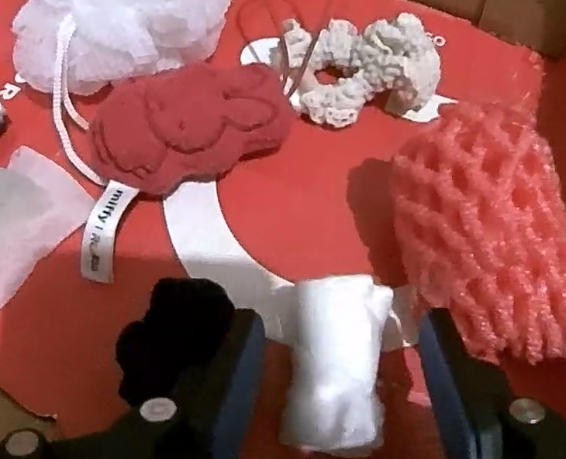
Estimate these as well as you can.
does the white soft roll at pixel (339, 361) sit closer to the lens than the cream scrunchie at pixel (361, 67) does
Yes

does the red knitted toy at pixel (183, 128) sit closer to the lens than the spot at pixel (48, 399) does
No

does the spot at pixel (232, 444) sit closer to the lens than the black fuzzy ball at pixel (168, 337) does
Yes

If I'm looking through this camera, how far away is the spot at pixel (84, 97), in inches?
7.7in

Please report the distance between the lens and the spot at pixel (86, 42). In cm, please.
16.2cm

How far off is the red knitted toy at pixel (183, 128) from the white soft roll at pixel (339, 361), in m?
0.089m

